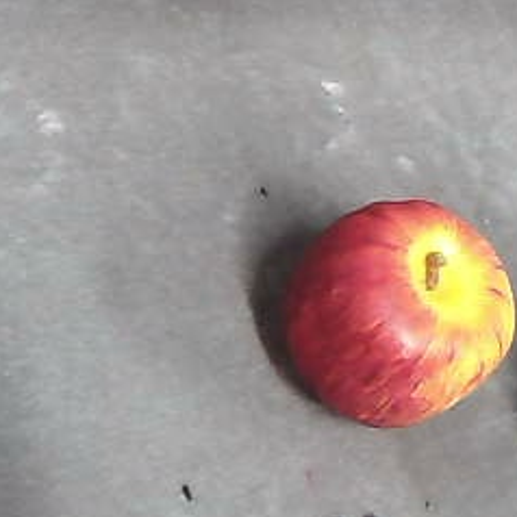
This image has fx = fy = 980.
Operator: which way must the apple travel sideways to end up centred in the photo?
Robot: left
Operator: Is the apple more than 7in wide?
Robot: no
